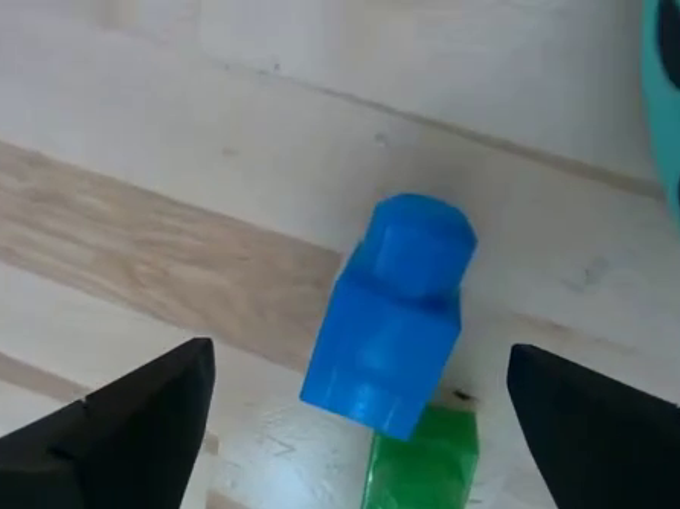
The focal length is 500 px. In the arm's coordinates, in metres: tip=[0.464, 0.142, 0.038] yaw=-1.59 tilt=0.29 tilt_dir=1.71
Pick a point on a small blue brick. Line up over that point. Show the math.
Small blue brick: at (384, 323)
Spot straight below the gripper: (373, 333)
Error right in the image ≈ 0.002 m
Error up in the image ≈ 0.003 m
Image right, in the arm's axes = (cos(yaw), sin(yaw)) = (cos(-1.59), sin(-1.59)) = (-0.019, -1.000)
Image up, in the arm's axes = (-sin(yaw), cos(yaw)) = (1.000, -0.019)
Move = error right · image right + error up · image up = 0.002 · (-0.019, -1.000) + 0.003 · (1.000, -0.019) = (0.003, -0.002) m
New position = tip + move = (0.464, 0.142) + (0.003, -0.002) = (0.467, 0.140) m
Length of the move = √(0.003² + (-0.002)²) = 0.004 m
Lined up to begin with (within 0.02 m)? 0.004 < 0.02, so yes
